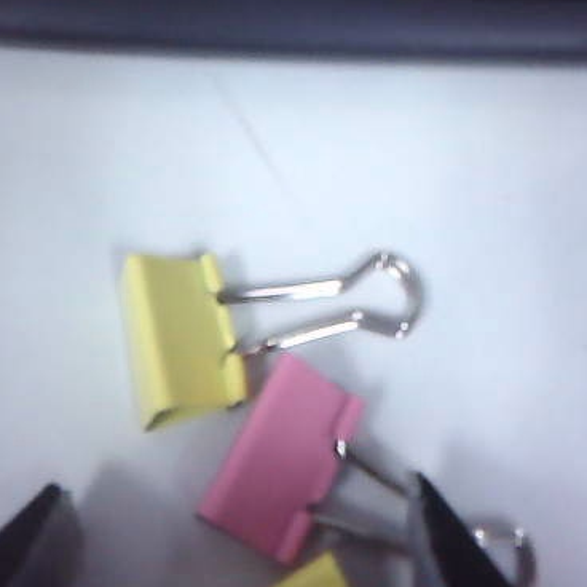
- From the end effector's own viewpoint, up or down to point at the pink clip at (279, 456)?
- Up.
- To point the jaws dead-on at the pale-yellow clip at (182, 335), how much should they move horizontally and vertically in the gripper frame?
- Left 0.7 cm, up 2.0 cm.
- Lateral shift needed to align the end effector with the pink clip at (279, 456)?
- Right 0.6 cm.
- Quick check: fingertips to the pale-yellow clip at (182, 335), along the approach axis, how far?
- 1.1 cm.
